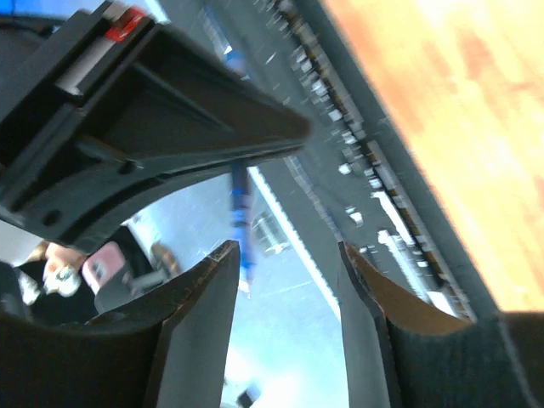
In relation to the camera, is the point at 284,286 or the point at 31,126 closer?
the point at 31,126

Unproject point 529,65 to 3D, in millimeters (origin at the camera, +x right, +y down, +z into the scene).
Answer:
(126, -68, 166)

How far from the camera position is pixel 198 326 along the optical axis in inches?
3.65

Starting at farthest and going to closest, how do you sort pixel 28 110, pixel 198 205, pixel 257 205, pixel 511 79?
pixel 198 205 > pixel 257 205 > pixel 511 79 > pixel 28 110

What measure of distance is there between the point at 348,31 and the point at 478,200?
0.134 m

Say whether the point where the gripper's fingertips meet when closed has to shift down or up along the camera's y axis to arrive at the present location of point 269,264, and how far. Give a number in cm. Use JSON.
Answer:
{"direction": "down", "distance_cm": 5.1}

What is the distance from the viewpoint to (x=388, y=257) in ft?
0.948

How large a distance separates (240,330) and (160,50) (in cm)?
47.6

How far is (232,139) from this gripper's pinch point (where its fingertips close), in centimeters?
5.4

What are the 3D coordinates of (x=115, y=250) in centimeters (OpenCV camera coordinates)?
(-25.6, 7.6, 62.5)

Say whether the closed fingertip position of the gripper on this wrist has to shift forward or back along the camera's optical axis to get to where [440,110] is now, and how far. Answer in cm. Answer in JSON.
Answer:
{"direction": "forward", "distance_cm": 5.8}

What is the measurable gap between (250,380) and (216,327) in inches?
22.46

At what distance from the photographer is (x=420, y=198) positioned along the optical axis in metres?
0.249

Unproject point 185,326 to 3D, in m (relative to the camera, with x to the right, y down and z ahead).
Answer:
(-0.019, 0.027, 0.083)

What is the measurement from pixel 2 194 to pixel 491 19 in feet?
0.723

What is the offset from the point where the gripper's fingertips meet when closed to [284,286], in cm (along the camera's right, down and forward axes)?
(0.8, 7.5, 26.8)

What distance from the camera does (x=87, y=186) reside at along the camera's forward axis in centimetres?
14.4

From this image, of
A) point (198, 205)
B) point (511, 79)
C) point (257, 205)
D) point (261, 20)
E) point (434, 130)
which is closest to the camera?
point (511, 79)

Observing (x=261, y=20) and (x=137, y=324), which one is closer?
(x=137, y=324)

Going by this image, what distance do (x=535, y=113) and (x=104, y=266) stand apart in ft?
1.953

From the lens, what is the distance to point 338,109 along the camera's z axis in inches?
10.42

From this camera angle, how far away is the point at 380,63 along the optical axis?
222 mm

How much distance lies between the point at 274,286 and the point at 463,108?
29.8 cm

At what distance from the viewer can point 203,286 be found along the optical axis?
9.7 centimetres

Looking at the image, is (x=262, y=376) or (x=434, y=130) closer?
(x=434, y=130)

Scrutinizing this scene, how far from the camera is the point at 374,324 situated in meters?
0.071

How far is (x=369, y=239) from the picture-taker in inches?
11.59
